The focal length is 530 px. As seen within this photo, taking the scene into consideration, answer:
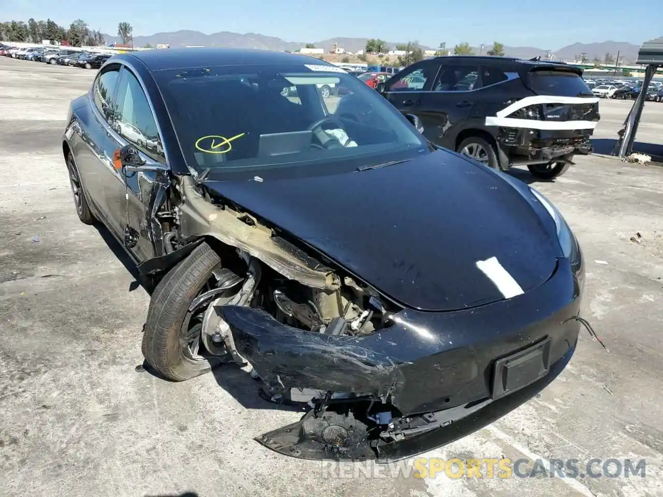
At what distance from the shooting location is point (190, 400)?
284 cm

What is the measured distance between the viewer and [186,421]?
8.79 ft

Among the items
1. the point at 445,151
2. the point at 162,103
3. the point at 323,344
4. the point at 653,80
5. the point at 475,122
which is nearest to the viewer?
the point at 323,344

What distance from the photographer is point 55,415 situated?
2705 mm

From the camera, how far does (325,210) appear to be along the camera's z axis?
2.53 meters

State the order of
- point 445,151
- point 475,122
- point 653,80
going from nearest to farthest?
point 445,151, point 475,122, point 653,80

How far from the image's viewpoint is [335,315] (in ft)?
7.59

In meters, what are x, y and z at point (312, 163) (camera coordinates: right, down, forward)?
(-0.11, -0.50, 3.09)

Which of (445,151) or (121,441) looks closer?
(121,441)

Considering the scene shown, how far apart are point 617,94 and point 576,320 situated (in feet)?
132

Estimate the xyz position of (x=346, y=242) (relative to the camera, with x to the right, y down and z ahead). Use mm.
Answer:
(65, -26, 2311)

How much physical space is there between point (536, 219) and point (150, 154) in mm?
2238

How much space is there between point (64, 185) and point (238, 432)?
571 centimetres

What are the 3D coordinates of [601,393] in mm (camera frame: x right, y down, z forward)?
(1519, 817, 2969)

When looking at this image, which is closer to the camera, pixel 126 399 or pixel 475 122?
pixel 126 399

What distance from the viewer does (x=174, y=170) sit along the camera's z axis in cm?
284

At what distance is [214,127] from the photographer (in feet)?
10.2

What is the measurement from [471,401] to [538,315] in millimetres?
469

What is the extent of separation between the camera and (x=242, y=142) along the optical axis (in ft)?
10.2

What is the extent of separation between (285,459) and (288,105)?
219 cm

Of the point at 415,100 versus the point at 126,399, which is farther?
the point at 415,100

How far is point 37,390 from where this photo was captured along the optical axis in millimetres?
2891

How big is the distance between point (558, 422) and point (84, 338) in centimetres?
288
